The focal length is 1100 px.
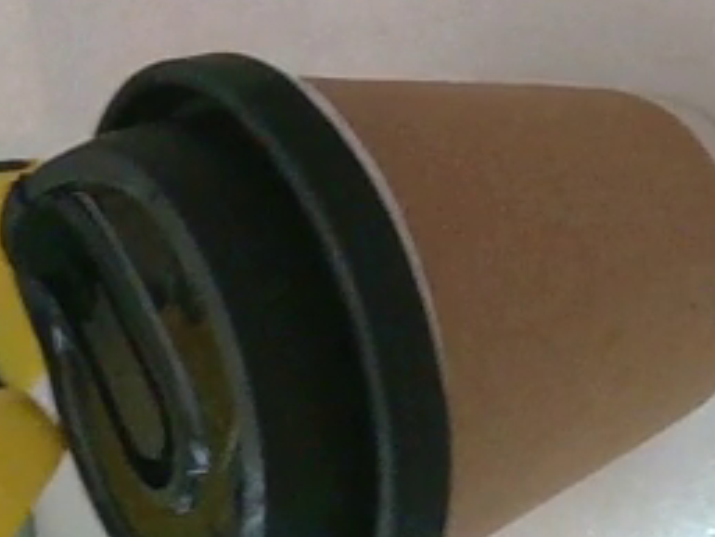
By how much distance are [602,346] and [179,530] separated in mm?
65

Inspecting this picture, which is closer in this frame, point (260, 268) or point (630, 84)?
point (260, 268)

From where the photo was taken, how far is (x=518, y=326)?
0.14 metres

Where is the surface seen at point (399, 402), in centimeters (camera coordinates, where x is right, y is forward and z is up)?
(0.5, 12.8, -1.6)

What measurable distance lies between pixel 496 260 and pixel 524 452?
0.087ft

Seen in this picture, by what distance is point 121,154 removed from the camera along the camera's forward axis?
0.14 meters

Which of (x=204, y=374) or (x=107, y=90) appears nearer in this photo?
(x=204, y=374)

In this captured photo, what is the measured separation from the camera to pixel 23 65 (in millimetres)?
494

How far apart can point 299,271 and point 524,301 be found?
0.103 feet

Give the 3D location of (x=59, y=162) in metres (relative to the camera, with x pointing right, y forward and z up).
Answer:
(-0.041, 0.151, 0.015)

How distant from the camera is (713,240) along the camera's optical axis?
7.00 inches

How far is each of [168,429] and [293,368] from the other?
0.03m

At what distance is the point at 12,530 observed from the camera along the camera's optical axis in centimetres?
18.4

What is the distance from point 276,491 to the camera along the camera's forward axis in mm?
131

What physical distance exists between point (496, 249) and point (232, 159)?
0.04m

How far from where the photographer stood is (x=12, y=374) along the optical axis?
26.8 centimetres

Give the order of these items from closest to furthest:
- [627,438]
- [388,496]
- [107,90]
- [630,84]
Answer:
[388,496], [627,438], [630,84], [107,90]

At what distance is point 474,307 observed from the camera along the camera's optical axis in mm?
137

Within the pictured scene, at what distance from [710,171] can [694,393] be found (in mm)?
38

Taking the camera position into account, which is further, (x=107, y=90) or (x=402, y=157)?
(x=107, y=90)

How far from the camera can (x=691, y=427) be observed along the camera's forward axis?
8.50 inches

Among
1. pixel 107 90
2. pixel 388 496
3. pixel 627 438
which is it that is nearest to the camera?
pixel 388 496

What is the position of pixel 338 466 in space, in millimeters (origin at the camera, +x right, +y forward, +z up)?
(-2, 133, -24)
